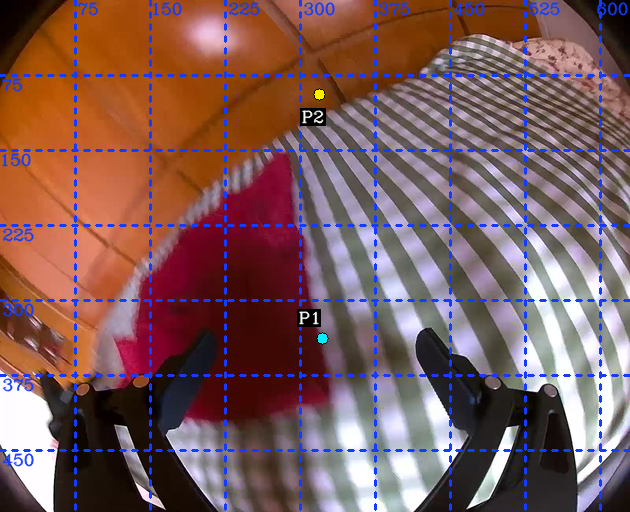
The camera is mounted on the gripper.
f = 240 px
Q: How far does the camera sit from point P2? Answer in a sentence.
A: I'd estimate 406 mm.
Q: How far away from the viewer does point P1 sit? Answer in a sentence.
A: The camera is 180 mm from point P1.
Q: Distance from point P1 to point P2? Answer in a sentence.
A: They're about 462 mm apart.
